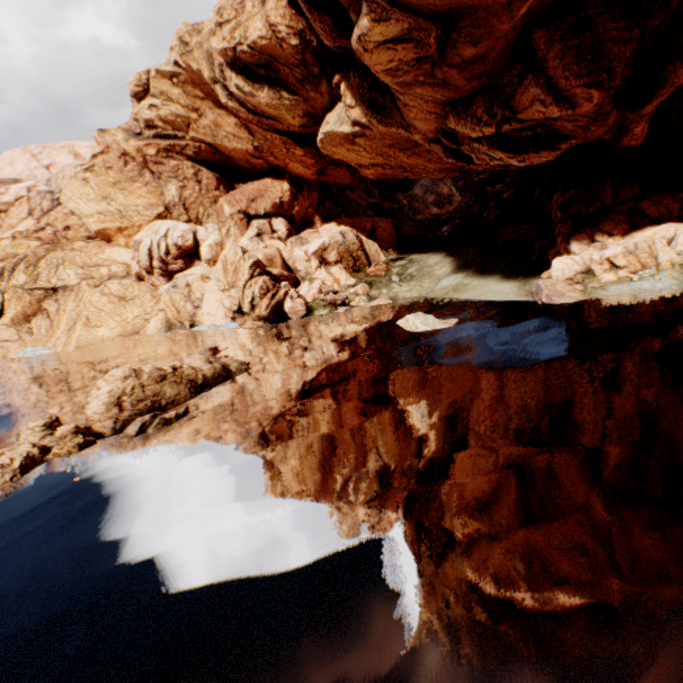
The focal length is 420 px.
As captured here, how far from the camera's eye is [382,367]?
22.5m

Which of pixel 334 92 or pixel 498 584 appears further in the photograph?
pixel 334 92

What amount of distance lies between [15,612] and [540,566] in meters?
11.9

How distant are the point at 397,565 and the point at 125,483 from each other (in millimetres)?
11112

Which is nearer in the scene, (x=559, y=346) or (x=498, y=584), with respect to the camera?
(x=498, y=584)

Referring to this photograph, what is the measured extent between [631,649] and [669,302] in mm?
23290

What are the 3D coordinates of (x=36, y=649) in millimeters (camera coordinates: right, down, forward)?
(-6219, 6288, 9541)

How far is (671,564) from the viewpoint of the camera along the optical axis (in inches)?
305

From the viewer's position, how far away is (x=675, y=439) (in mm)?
11200

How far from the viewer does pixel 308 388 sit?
21.7 metres

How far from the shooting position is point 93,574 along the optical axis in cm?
1141

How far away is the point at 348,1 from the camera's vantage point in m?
22.6

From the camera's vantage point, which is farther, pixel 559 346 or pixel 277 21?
pixel 277 21

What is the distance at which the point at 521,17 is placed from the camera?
2185cm

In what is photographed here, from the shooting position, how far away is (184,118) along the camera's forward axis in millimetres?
52220

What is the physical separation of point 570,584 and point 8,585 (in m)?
13.4

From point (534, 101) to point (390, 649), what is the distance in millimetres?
29666

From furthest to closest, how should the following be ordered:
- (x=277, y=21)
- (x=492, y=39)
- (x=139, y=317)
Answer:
(x=139, y=317) → (x=277, y=21) → (x=492, y=39)

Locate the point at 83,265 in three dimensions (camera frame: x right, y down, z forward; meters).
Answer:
(-36.00, -10.86, 61.13)

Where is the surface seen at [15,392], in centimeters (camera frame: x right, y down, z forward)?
(-2530, 386, 3503)

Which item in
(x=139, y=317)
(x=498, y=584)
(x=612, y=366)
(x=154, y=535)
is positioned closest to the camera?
(x=498, y=584)

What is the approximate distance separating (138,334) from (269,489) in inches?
1861

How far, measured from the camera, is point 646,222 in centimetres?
3098
